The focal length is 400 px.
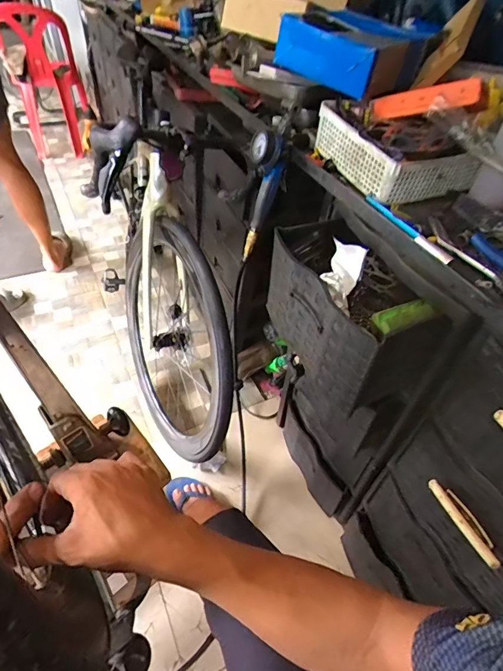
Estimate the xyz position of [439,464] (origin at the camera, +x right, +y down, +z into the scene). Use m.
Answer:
(0.304, 0.209, 0.648)

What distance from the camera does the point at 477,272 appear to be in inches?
20.85

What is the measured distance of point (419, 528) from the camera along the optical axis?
73.9 centimetres

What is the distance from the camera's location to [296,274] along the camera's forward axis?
0.65m

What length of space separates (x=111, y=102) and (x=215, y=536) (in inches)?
92.75

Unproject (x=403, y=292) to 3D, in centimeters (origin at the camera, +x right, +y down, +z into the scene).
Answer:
(23.5, -6.6, 61.8)

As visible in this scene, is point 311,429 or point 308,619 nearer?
point 308,619

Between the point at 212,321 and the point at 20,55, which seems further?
the point at 20,55

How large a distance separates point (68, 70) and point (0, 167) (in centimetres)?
128.5

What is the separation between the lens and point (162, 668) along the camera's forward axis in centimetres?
86.0

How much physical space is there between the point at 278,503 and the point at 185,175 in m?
1.07

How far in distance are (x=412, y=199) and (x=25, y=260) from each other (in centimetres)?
159.9

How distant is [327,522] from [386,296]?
2.369 feet

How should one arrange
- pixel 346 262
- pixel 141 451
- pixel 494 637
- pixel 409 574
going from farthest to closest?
pixel 409 574
pixel 141 451
pixel 346 262
pixel 494 637

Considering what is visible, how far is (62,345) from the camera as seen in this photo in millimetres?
1378

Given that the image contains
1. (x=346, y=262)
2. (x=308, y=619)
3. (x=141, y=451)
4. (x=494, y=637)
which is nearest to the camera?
(x=494, y=637)

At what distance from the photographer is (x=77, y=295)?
5.227 feet

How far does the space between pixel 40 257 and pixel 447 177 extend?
5.236ft

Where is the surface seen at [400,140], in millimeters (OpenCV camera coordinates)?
(228, -298, 611)

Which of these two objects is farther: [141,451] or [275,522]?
[275,522]

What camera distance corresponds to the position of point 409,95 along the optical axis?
0.66 meters

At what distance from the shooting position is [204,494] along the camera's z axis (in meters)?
1.08

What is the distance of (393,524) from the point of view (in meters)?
0.83
